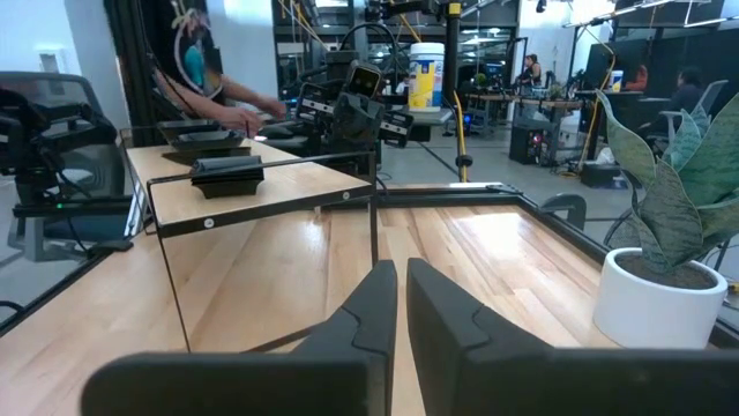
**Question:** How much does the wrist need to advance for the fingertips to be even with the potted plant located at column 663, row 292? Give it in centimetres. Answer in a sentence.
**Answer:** To be level with the potted plant located at column 663, row 292, the gripper must still advance 18.9cm.

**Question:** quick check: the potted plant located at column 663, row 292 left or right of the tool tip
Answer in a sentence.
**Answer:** The potted plant located at column 663, row 292 is positioned to the gripper's right.

